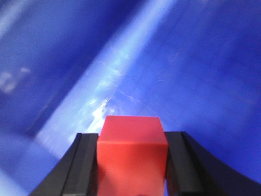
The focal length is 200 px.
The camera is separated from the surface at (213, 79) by 36.2 cm.
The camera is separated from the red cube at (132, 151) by 9.7 cm.
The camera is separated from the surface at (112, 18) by 42.6 cm.
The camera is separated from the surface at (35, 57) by 30.1 cm.
